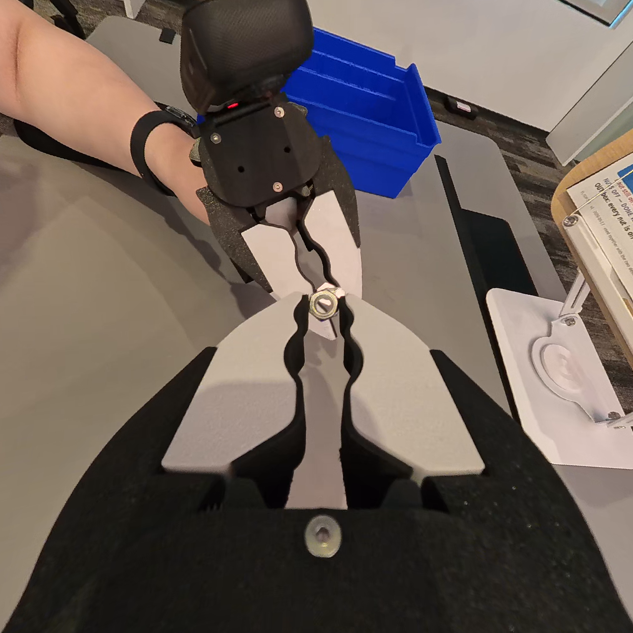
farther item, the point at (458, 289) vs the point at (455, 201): point at (455, 201)
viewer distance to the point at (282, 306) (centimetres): 11.5
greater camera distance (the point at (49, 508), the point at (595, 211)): point at (595, 211)
